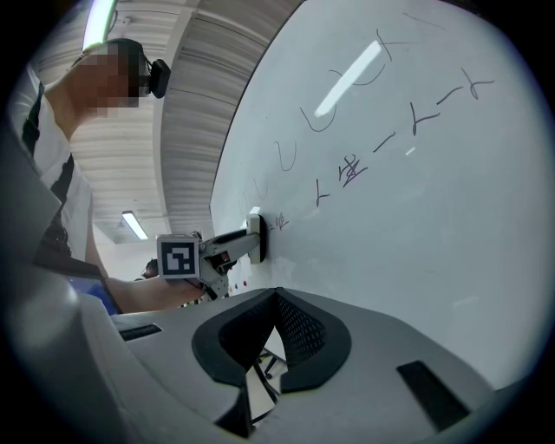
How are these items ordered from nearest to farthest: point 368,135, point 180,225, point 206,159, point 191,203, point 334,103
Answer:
point 368,135 → point 334,103 → point 206,159 → point 191,203 → point 180,225

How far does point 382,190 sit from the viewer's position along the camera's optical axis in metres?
0.115

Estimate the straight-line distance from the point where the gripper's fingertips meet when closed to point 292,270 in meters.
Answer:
0.144

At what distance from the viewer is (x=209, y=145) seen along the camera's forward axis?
61.48 inches

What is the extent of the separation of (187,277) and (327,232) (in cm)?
22.3

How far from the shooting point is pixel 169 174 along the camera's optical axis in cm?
161.8

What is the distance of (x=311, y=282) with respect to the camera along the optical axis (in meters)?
0.204

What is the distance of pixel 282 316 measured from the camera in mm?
86

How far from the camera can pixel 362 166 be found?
0.420 feet

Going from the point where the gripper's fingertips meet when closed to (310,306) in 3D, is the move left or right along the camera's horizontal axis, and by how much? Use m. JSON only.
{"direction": "right", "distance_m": 0.027}

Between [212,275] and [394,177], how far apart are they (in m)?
0.292

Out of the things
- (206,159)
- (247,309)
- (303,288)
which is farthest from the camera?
(206,159)

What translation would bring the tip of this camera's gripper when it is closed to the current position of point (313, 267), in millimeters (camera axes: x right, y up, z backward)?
(62, -21, -93)

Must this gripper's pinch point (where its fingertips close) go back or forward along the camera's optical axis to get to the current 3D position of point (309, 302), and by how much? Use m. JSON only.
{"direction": "back", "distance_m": 0.028}

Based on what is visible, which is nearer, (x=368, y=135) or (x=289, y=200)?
(x=368, y=135)

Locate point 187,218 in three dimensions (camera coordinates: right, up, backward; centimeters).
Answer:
(-220.7, 4.9, -282.2)

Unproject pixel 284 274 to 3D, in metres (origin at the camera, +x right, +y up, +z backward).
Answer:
(0.011, -0.112, -0.264)

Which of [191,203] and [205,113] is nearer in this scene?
[205,113]

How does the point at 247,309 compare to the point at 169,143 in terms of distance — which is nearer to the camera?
the point at 247,309

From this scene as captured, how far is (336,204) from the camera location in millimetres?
161

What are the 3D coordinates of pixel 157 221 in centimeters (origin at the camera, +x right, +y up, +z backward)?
(-257.4, -1.3, -220.7)

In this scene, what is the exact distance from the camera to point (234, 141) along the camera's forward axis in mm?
438

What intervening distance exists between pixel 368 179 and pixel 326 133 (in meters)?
0.088

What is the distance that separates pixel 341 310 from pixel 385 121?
180 millimetres

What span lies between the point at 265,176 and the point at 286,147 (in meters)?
0.084

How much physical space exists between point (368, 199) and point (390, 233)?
4.4cm

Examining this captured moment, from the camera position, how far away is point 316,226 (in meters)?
0.190
